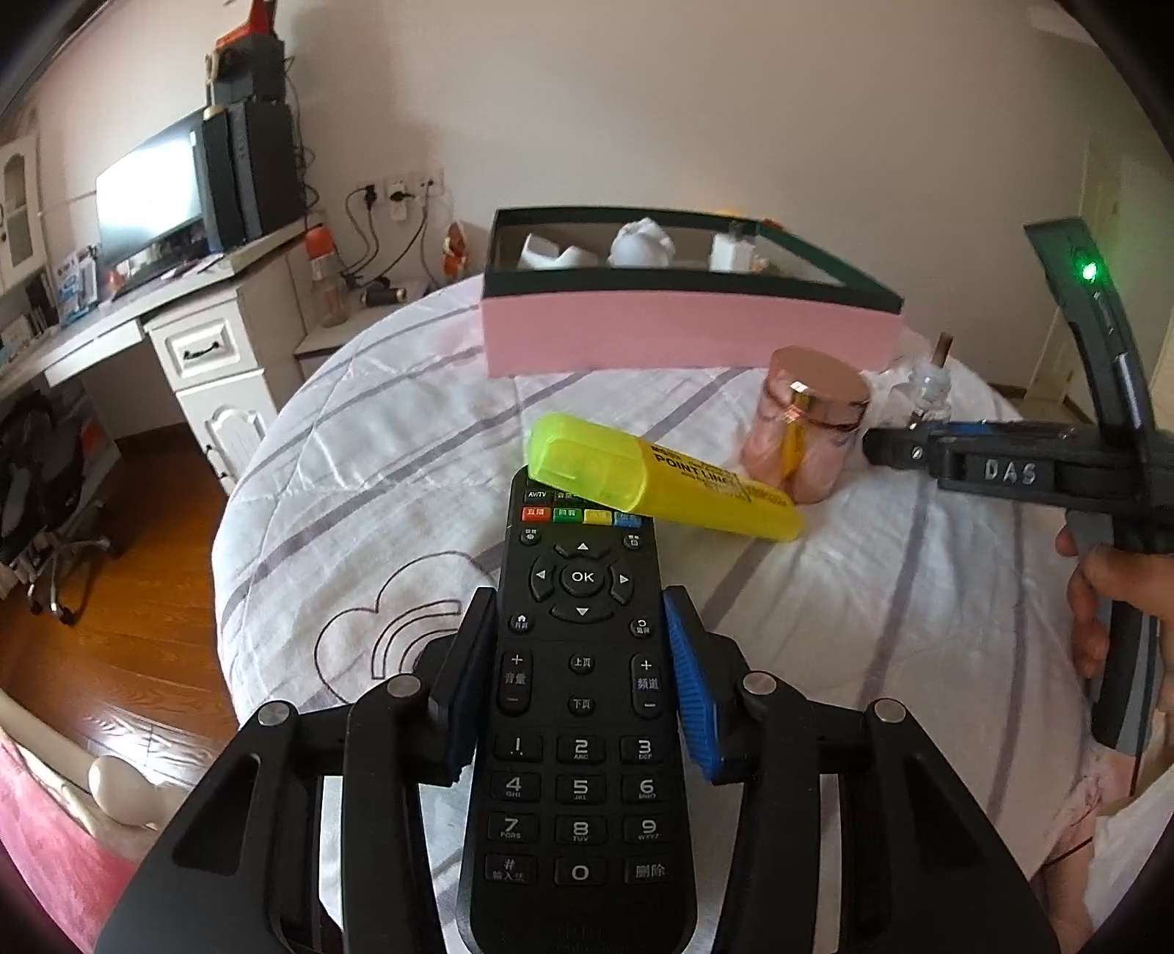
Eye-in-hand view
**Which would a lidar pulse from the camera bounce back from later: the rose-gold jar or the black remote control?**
the rose-gold jar

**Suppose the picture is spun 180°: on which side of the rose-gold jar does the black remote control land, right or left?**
right

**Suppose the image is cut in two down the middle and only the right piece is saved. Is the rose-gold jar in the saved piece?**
yes

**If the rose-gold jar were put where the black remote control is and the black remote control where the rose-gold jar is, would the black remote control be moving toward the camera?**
no

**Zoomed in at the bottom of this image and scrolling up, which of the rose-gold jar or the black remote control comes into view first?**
the black remote control

